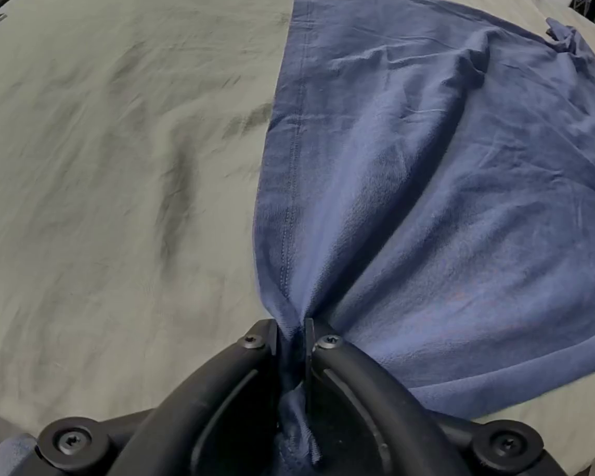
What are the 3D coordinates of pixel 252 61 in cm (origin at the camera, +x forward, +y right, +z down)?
(20.5, -3.6, -13.9)

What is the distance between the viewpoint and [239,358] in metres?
0.084

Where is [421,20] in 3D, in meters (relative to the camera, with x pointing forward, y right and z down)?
(0.256, 0.146, -0.243)

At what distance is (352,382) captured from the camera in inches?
2.89

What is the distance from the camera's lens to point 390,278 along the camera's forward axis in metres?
0.138

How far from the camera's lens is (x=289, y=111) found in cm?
18.1

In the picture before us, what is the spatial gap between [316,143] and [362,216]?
58 millimetres

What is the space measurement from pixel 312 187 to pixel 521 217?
139 millimetres

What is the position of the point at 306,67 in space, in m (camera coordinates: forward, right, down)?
(0.201, 0.007, -0.129)

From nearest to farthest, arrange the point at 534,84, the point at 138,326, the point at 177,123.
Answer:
the point at 138,326 → the point at 177,123 → the point at 534,84

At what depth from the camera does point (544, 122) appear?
20.3 centimetres

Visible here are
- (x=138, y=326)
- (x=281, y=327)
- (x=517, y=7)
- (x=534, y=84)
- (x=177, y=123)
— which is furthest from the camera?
(x=517, y=7)

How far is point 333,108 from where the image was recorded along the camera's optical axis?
0.185 metres

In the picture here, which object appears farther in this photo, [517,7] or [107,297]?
[517,7]

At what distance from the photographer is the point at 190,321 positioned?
0.133 meters

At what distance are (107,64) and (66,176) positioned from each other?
125mm

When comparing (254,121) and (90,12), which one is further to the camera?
(90,12)

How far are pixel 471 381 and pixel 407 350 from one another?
42mm

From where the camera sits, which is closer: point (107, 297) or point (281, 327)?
point (281, 327)

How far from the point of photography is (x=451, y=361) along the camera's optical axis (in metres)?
0.124

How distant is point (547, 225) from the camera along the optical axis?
0.157 m

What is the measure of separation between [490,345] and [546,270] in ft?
0.216

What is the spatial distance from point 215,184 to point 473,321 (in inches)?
6.11
